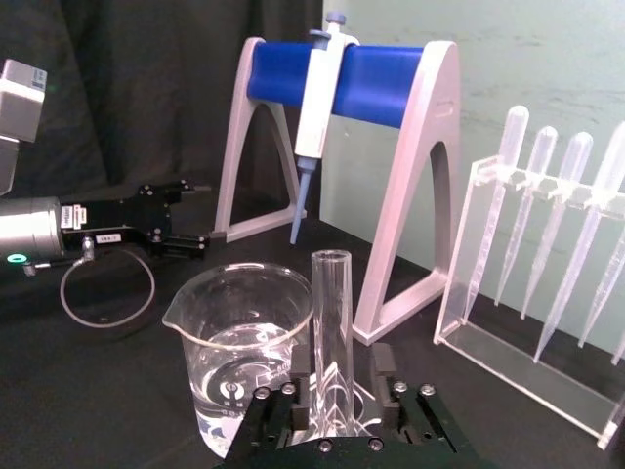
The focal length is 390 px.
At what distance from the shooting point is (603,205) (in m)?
0.26

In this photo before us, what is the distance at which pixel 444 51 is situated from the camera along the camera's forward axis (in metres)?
0.30

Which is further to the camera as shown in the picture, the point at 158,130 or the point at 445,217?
the point at 158,130

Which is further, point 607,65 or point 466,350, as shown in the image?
point 607,65

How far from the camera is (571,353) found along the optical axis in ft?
1.27

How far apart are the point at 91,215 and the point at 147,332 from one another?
130 millimetres

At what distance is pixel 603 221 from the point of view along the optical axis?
0.61 metres

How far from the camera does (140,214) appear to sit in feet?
1.25

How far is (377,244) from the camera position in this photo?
1.191ft

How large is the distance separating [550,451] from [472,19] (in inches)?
25.66

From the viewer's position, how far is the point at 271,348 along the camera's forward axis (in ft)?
0.72

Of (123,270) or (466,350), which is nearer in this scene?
(466,350)

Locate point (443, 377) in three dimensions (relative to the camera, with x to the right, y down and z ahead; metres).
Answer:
(0.122, 0.132, 0.355)

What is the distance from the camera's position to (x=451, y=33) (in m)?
0.68

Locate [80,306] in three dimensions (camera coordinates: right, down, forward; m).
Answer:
(-0.259, 0.080, 0.427)

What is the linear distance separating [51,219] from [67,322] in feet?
0.42

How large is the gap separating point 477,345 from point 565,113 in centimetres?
43.5

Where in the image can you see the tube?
(330, 322)
